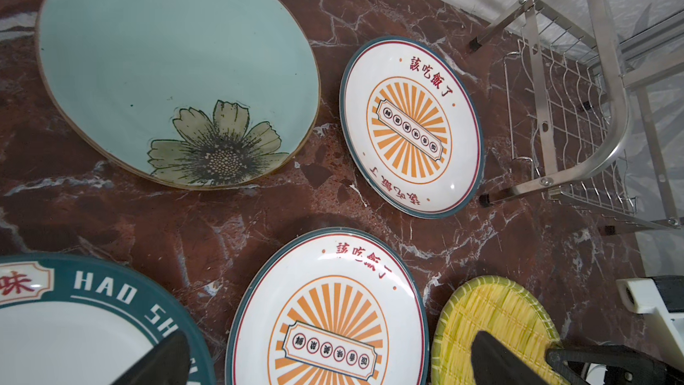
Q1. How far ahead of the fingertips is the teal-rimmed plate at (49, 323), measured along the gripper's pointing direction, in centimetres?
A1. 5.7 cm

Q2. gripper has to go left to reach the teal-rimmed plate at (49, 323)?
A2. yes

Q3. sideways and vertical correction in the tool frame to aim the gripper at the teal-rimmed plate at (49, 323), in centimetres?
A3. left: 17.0 cm; down: 5.4 cm

